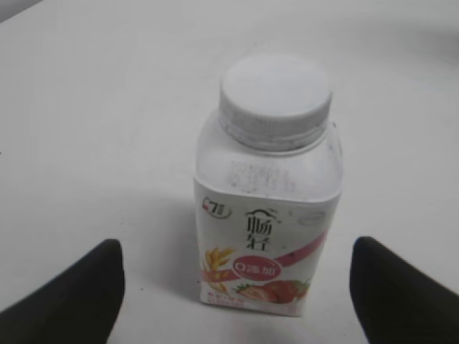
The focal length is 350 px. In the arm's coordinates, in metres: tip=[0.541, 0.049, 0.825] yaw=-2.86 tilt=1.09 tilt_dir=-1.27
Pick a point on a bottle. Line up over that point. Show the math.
Bottle: at (267, 229)
Where the gripper would land: (240, 328)
Error right in the image ≈ 0.011 m
Error up in the image ≈ 0.012 m
Image right, in the arm's axes = (cos(yaw), sin(yaw)) = (cos(-2.86), sin(-2.86)) = (-0.961, -0.278)
Image up, in the arm's axes = (-sin(yaw), cos(yaw)) = (0.278, -0.961)
Move = error right × image right + error up × image up = 0.011 × (-0.961, -0.278) + 0.012 × (0.278, -0.961) = (-0.007, -0.015) m
New position = tip + move = (0.541, 0.049) + (-0.007, -0.015) = (0.534, 0.034) m
Length of the move = √((-0.007)² + (-0.015)²) = 0.017 m
Lined up already (within 0.02 m)? 0.017 < 0.02, so yes
